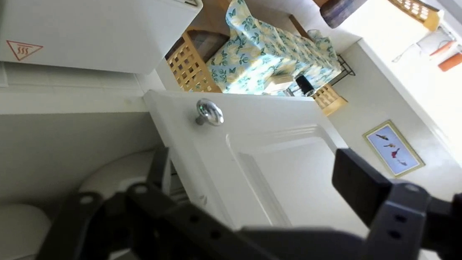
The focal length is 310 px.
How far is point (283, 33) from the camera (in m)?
2.258
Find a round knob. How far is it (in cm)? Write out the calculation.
Pixel: (211, 115)
Opposite edges: (209, 124), (210, 101)
Size in pixels = sqrt((210 - 209)^2 + (124 - 101)^2) = 23 px
Physical size: about 2.3 cm
Distance from the camera = focal length * physical size / size in pixels = 310 * 2.3 / 23 = 31.0 cm
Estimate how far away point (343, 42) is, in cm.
433.7
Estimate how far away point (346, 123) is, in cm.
483.3
